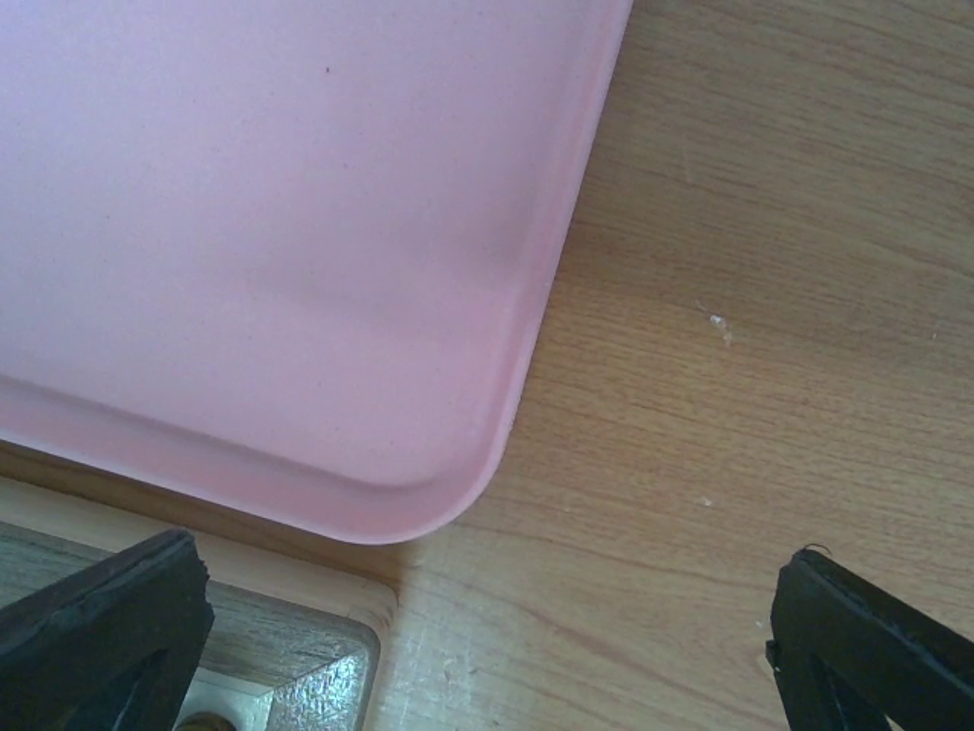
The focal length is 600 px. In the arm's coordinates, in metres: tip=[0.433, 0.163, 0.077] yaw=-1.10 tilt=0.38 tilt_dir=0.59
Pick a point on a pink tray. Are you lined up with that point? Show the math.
Pink tray: pixel (285, 217)
Where the gripper would land: (507, 475)
Error right in the image ≈ -0.058 m
Error up in the image ≈ 0.067 m
Image right, in the arm's axes = (cos(yaw), sin(yaw)) = (cos(-1.10), sin(-1.10)) = (0.454, -0.891)
Image up, in the arm's axes = (-sin(yaw), cos(yaw)) = (0.891, 0.454)
Move = error right · image right + error up · image up = -0.058 · (0.454, -0.891) + 0.067 · (0.891, 0.454) = (0.033, 0.082) m
New position = tip + move = (0.433, 0.163) + (0.033, 0.082) = (0.466, 0.245) m
Distance to move = √(0.033² + 0.082²) = 0.088 m
Lined up (within 0.02 m)? 0.088 ≥ 0.02, so no
